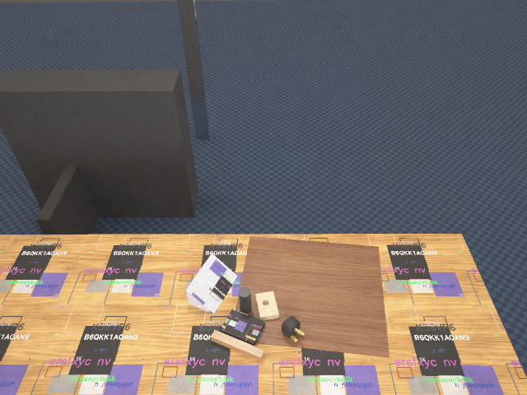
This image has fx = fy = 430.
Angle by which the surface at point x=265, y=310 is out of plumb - 90°
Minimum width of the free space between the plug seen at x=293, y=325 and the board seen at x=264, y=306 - 3 centimeters
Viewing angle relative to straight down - 48°
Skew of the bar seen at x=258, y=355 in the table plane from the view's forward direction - 65°
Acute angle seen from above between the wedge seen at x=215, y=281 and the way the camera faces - 25°
